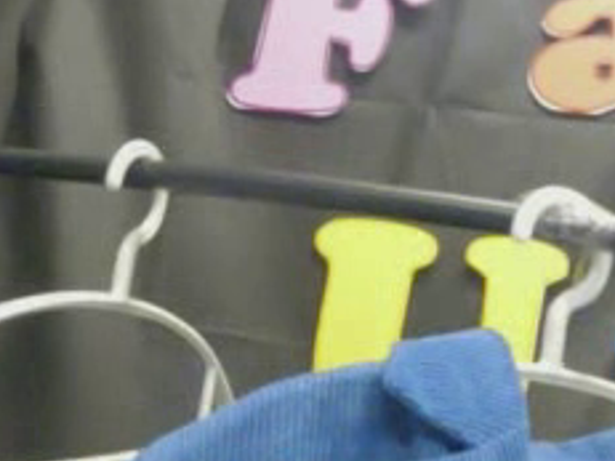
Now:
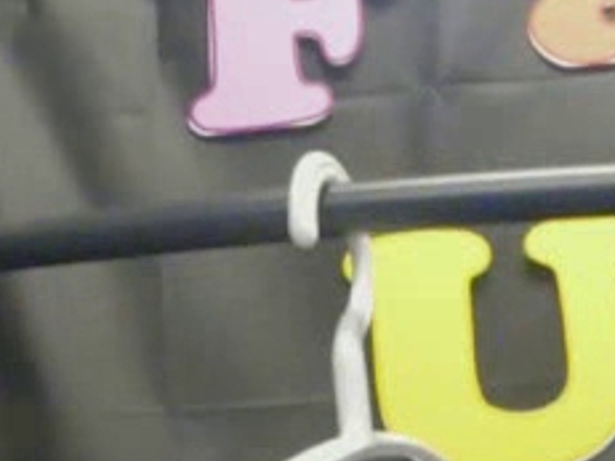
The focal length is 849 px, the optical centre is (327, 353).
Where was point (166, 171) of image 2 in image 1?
[199, 132]
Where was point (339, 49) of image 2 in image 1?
[362, 58]
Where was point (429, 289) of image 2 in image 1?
[378, 271]
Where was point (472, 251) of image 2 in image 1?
[422, 248]
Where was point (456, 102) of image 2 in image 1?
[448, 122]
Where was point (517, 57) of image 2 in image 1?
[513, 93]
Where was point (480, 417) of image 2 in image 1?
hidden
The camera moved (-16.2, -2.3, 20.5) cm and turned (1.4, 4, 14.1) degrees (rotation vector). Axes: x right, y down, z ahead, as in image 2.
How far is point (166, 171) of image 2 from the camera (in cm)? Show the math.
Match in image 1: (199, 132)
Lens distortion: too large to triangulate
Estimated depth ≈ 99.9 cm
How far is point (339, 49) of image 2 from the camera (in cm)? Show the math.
Match in image 1: (362, 58)
Lens distortion: too large to triangulate
Estimated depth ≈ 101.1 cm
